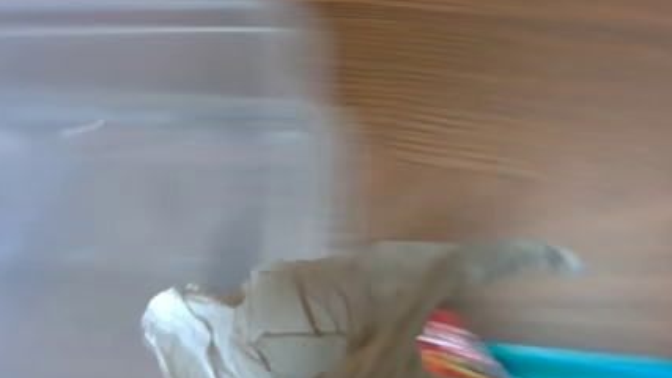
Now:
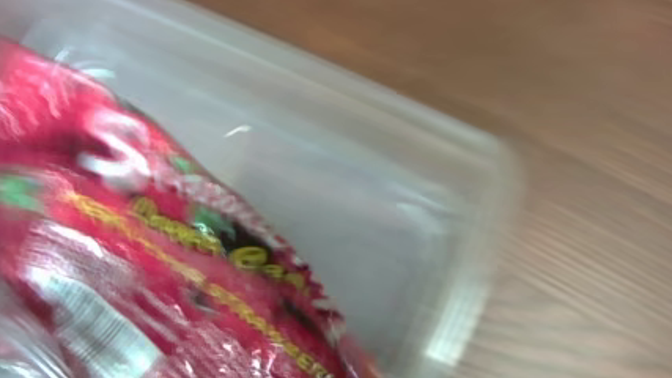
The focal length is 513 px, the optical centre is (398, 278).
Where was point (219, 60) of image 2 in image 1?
[75, 62]
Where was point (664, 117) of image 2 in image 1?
out of view
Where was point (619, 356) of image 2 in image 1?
[588, 217]
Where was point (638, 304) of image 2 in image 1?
[591, 153]
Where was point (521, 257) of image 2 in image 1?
[445, 148]
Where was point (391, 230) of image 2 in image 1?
[297, 169]
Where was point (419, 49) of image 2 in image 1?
out of view
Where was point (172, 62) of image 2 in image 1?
[29, 80]
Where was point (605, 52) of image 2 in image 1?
out of view
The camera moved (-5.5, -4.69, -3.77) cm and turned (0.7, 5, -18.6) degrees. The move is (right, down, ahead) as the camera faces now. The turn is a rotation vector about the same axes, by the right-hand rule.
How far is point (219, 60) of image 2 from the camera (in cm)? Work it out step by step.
Same point in image 1: (75, 62)
Lens distortion: small
Without the rotation = (75, 62) rotated by (-0.7, -5, 18.6) degrees = (103, -46)
Disparity in x = 103 - 219 = -116 px
Pixels from centre = 103 - 398 = -295 px
Depth = (focal length * move right - pixels from centre * move ahead) / disparity = (513 * (-5.5) - (-295) * (-3.77)) / (-116) = (-2821.5 - 1112.15) / (-116) = -3933.65 / (-116) = 33.9 cm
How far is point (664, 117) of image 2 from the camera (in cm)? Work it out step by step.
Same point in image 1: out of view, so can't triangulate
Depth by eye ≈ 33.0 cm
